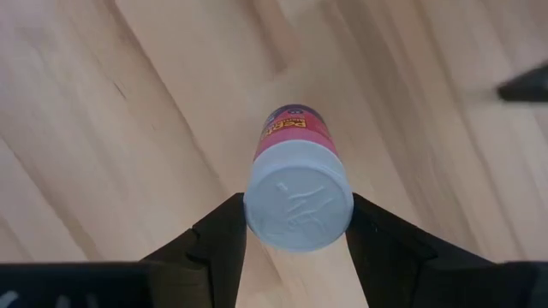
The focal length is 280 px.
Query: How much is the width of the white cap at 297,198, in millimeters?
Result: 34 mm
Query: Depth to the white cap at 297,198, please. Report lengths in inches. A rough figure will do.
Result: 4 in
